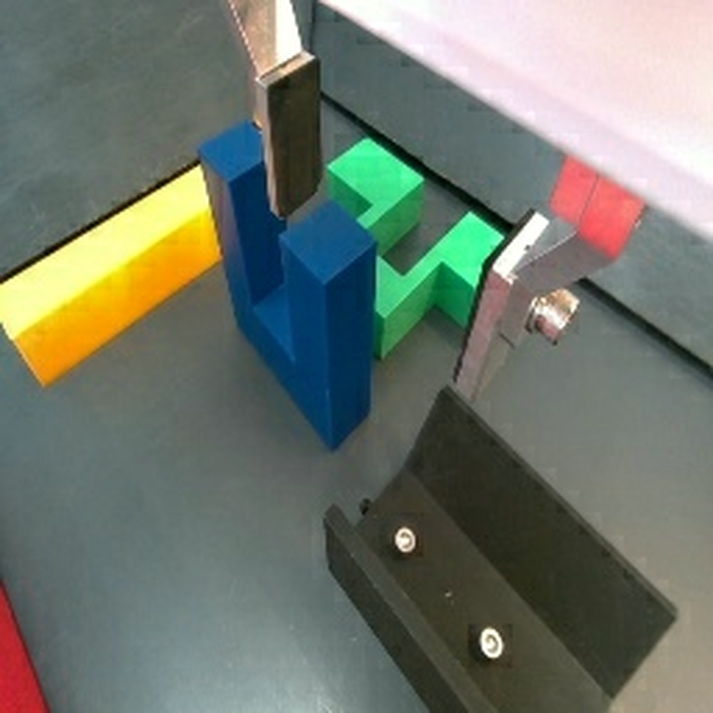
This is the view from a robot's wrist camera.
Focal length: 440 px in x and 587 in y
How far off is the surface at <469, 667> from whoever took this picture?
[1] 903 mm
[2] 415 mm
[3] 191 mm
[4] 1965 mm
3
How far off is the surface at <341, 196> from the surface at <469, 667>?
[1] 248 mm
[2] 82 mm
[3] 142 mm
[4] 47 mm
1
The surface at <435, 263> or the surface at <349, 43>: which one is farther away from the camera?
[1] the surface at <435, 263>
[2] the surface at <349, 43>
2
